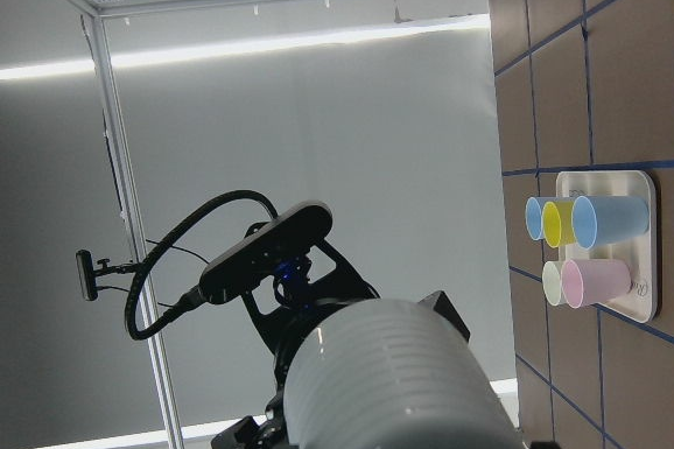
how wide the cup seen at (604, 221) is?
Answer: 2.6 inches
